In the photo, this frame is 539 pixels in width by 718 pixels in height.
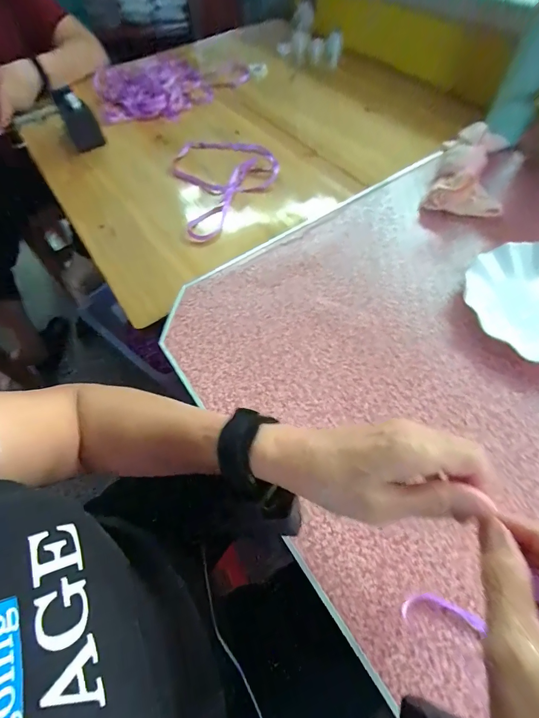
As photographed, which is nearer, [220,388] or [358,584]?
[358,584]

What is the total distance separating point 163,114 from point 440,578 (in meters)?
0.950

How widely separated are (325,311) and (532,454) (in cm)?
26.6

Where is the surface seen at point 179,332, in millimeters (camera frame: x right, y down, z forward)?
(-117, -34, 442)

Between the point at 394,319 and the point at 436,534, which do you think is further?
the point at 394,319

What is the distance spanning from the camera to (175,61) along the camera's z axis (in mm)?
823

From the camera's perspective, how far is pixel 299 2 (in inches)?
30.30

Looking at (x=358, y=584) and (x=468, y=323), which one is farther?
(x=468, y=323)

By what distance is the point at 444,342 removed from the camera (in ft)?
1.334

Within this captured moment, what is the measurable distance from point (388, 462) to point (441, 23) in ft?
3.858

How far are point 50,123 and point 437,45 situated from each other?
0.993 metres

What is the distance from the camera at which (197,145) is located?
68.8 centimetres

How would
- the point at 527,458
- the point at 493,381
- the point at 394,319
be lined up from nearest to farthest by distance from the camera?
the point at 527,458, the point at 493,381, the point at 394,319

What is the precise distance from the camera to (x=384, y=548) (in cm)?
30.5

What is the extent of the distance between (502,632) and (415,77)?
1252 millimetres

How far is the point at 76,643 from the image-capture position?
176 millimetres

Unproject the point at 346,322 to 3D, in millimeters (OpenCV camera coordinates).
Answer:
(97, -46, 430)

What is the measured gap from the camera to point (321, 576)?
29.6cm

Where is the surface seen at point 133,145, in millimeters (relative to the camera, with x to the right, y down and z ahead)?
(-276, -434, 692)

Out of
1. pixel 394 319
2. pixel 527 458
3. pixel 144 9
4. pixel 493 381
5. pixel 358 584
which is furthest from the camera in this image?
pixel 144 9

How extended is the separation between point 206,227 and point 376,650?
0.659 meters

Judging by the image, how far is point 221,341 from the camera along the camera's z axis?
429 mm

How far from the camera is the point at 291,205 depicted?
0.783 meters
